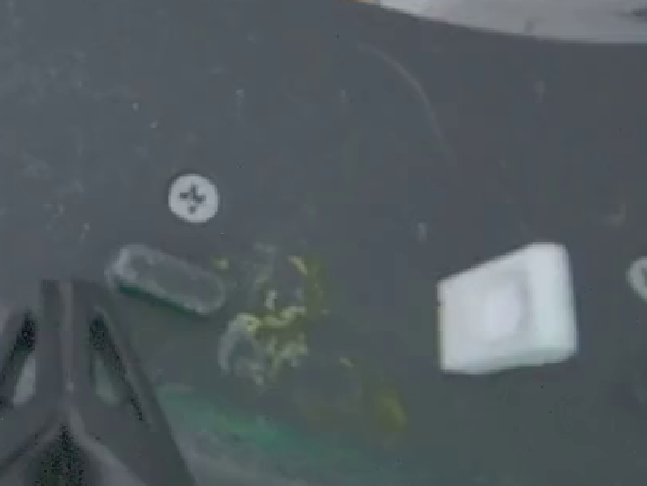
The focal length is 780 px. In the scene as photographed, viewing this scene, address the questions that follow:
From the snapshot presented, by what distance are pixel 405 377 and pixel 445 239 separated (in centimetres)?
2.4

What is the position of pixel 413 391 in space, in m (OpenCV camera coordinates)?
(0.012, 0.022, 0.124)

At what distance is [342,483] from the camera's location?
4.62 inches

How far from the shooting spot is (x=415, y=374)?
0.409 feet

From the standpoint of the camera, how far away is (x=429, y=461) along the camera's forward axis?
0.122 metres

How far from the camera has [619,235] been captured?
151 millimetres

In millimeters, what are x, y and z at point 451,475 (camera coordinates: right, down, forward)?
(18, 34, 124)

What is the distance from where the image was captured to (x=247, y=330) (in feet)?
0.379

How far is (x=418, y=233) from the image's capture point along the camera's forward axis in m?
0.134

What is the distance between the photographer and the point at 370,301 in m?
0.125

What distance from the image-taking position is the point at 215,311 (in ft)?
0.371

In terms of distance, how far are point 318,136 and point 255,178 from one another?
0.014 m

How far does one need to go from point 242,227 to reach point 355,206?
19mm

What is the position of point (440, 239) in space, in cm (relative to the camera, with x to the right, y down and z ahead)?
(1.7, -0.1, 13.5)

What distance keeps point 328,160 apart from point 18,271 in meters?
0.054

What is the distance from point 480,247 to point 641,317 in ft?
0.100

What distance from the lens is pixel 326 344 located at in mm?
119
